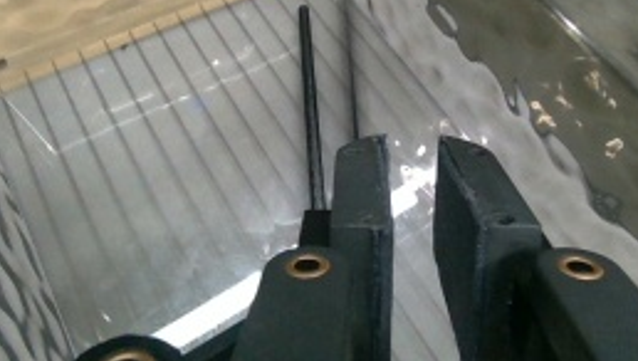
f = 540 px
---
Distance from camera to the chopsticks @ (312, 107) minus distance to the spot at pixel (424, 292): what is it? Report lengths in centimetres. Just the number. 2.8
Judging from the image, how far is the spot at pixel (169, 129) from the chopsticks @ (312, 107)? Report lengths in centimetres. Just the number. 5.3
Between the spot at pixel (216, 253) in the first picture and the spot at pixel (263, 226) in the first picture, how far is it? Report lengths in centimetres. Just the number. 1.8
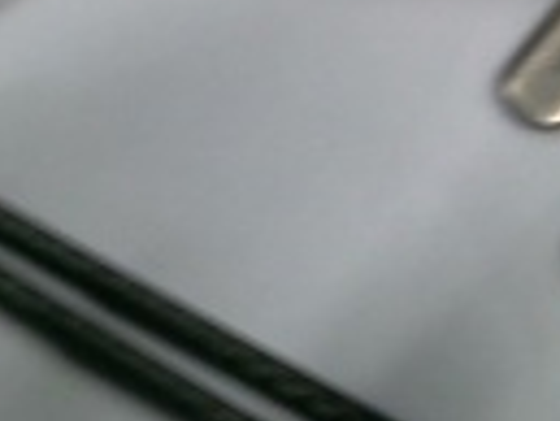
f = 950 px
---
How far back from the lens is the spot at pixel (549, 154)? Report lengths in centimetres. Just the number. 14.6
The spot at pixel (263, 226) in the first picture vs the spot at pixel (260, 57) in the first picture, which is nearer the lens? spot at pixel (263, 226) in the first picture
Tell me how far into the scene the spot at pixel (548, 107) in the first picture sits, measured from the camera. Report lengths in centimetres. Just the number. 15.6
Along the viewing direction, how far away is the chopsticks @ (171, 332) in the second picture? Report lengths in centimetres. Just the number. 12.9
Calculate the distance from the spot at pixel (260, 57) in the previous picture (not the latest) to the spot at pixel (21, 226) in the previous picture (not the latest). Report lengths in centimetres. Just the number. 10.3
